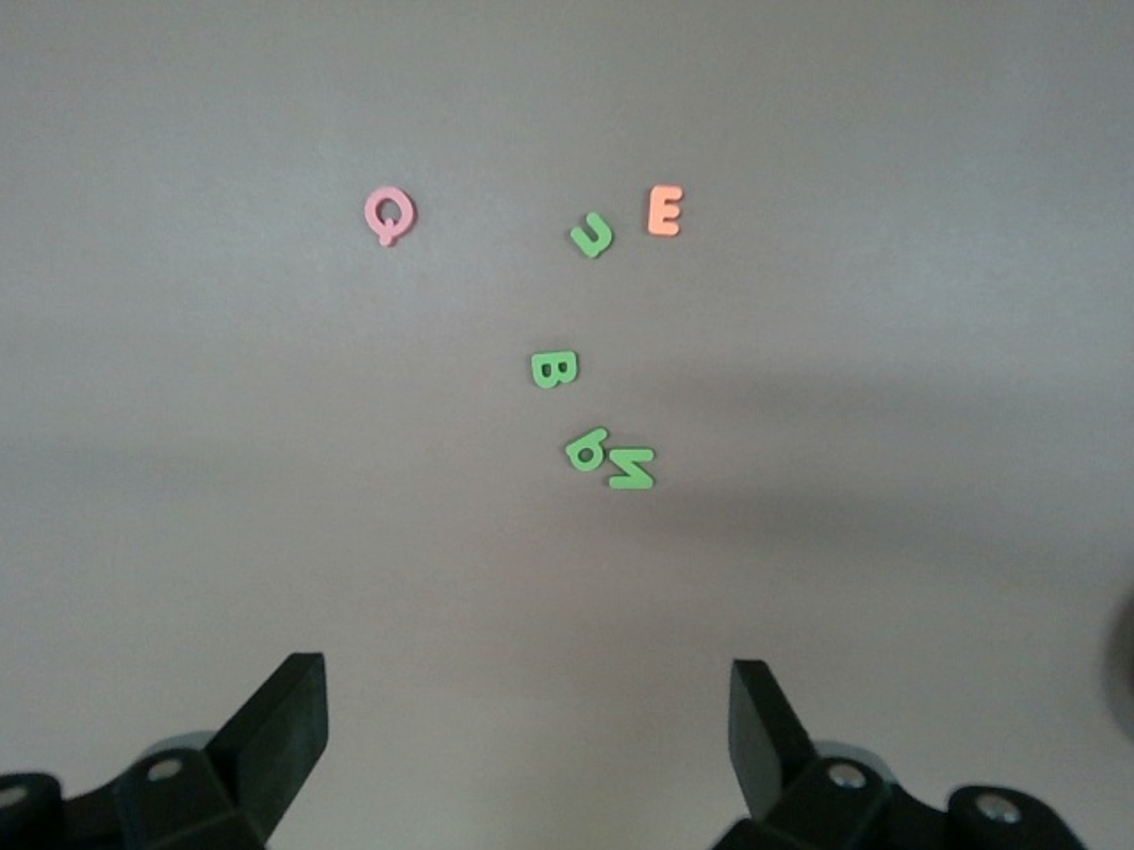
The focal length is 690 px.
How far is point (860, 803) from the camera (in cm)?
9.8
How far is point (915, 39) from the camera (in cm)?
45.8
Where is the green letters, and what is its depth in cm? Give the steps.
Pixel: (557, 370)
Opposite edges: (532, 370), (578, 370)
Size in pixels = 578 - 532 = 46 px
Physical size ~ 3.3 cm
Distance = focal length * physical size / size in pixels = 690 * 3.3 / 46 = 49.5 cm
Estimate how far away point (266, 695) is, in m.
0.128
